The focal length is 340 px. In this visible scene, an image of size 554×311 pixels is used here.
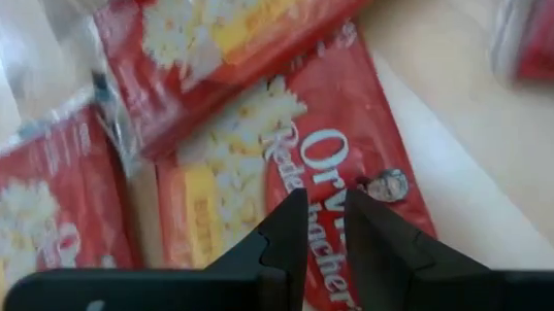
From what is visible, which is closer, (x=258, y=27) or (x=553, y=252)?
(x=553, y=252)

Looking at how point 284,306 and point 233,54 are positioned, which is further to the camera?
point 233,54

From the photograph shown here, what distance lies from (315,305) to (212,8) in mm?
120

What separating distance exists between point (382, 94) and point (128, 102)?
0.347 feet

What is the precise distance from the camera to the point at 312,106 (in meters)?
0.122

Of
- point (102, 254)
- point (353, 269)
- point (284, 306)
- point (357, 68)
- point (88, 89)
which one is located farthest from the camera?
point (88, 89)

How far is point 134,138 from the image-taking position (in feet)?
0.469

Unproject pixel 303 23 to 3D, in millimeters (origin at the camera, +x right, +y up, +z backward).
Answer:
(10, 49, -123)

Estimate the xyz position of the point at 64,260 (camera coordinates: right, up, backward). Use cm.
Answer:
(-9.4, -4.6, -15.3)

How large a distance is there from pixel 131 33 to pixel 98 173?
66 mm

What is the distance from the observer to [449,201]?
0.112 meters

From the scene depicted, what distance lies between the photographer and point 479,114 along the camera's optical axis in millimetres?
113

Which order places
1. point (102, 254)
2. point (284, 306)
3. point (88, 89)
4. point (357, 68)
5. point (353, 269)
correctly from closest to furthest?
point (284, 306) → point (353, 269) → point (357, 68) → point (102, 254) → point (88, 89)

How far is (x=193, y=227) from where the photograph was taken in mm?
133

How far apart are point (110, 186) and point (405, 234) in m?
0.132

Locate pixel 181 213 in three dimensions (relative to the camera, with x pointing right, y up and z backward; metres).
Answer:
(-0.038, -0.023, -0.136)

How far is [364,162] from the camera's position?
0.110m

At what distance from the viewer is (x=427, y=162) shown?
0.383 feet

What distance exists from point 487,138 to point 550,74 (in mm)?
27

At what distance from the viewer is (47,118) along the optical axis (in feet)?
0.632

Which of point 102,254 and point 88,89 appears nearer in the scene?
point 102,254

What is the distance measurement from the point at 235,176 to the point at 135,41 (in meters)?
0.079

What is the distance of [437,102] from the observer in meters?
0.119
